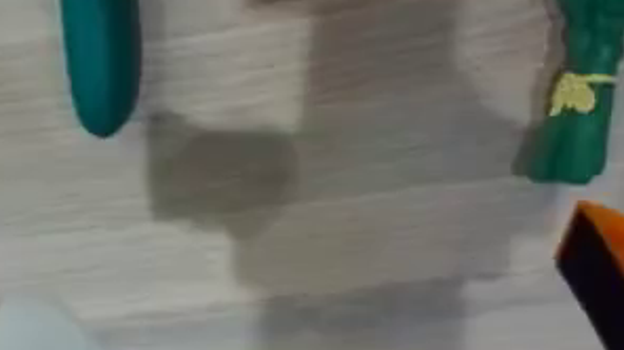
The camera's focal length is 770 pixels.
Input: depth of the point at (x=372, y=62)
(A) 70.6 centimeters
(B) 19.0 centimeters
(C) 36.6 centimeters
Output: (C)
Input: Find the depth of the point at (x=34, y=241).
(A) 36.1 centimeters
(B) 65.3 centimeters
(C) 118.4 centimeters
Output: (A)
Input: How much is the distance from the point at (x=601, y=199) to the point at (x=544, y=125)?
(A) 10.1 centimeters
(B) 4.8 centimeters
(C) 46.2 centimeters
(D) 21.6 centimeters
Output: (B)
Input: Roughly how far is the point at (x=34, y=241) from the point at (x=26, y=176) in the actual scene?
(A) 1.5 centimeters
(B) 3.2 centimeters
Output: (B)
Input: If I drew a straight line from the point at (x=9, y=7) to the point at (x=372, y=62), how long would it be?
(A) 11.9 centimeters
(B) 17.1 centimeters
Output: (B)
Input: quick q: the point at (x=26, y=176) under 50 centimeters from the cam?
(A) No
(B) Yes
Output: (B)
